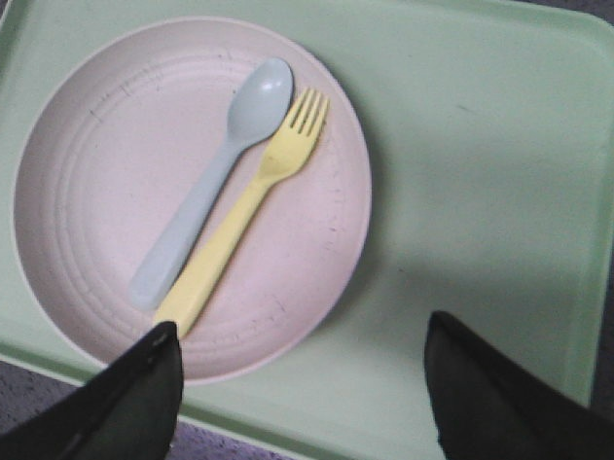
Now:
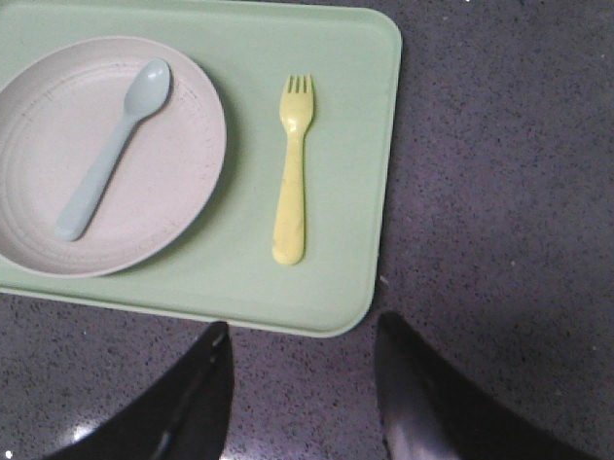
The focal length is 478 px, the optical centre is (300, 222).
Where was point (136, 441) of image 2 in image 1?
on the gripper
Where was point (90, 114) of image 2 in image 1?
[179, 124]
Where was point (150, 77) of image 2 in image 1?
[267, 85]
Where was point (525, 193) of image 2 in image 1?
out of view
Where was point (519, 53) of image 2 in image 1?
out of view
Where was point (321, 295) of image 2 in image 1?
hidden
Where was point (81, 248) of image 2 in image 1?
hidden
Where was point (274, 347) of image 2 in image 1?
out of view
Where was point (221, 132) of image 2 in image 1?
[366, 193]
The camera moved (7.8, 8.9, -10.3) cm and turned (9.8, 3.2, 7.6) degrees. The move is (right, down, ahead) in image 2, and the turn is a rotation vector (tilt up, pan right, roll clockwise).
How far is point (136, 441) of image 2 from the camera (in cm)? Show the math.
In image 1: it moves with the camera, so can't triangulate
Depth: about 6.7 cm
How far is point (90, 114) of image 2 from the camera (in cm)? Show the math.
In image 1: (179, 124)
Lens distortion: small
Corrected for the turn = (179, 124) rotated by (-9.8, -3.2, -7.6) degrees = (146, 224)
Disparity in y = 224 - 114 = 110 px
Pixels from centre = 224 - 222 = 2 px
Depth = (focal length * move down - pixels from centre * move ahead) / disparity = (478 * 8.9 - 2 * (-10.3)) / 110 = (4254.2 - (-20.6)) / 110 = 4274.8 / 110 = 38.9 cm
